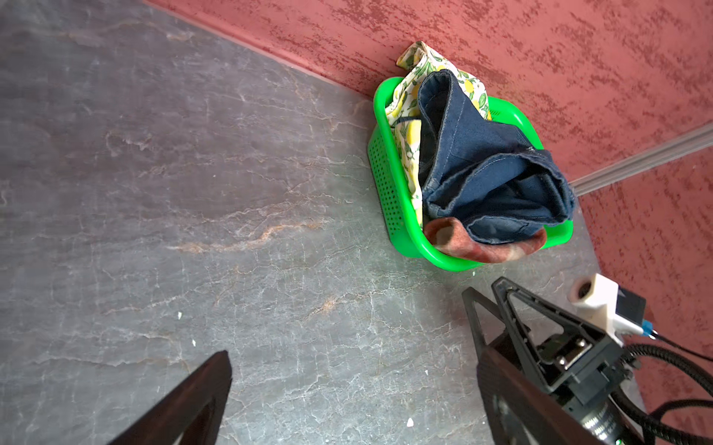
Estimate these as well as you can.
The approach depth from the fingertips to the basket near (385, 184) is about 293 millimetres.
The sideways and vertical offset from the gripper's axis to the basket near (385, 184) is 51 millimetres right and 34 millimetres down.
